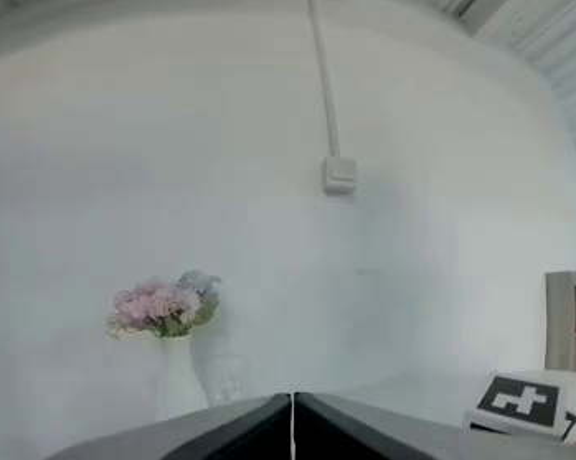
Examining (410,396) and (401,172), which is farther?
(401,172)

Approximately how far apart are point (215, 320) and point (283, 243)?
0.838 ft

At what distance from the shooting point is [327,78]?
2.600ft

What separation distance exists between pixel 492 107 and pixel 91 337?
1774mm

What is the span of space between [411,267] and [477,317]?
32.9cm

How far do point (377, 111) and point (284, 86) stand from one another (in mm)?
313

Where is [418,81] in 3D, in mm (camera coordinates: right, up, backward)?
(511, 612, -884)

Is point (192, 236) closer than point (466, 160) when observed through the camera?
Yes

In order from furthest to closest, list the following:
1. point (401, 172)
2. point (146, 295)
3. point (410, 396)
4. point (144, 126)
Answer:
point (401, 172)
point (144, 126)
point (410, 396)
point (146, 295)

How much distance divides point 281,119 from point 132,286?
606 millimetres

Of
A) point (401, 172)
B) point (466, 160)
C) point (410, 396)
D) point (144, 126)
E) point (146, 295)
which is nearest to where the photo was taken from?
point (146, 295)

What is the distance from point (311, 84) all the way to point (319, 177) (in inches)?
13.29

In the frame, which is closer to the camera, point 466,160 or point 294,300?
point 294,300

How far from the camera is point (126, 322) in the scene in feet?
1.135

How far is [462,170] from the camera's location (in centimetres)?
81.2

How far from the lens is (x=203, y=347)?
1.761 feet

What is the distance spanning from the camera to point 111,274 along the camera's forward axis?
54.0cm

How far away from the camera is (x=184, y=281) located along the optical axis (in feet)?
1.392

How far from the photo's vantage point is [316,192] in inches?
26.83

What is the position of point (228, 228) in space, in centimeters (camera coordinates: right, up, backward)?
(-14.8, 0.6, -61.8)

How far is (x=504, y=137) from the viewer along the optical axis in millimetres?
931

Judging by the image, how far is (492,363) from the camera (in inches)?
25.60

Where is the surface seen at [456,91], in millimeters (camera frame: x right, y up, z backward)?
(723, 634, -926)
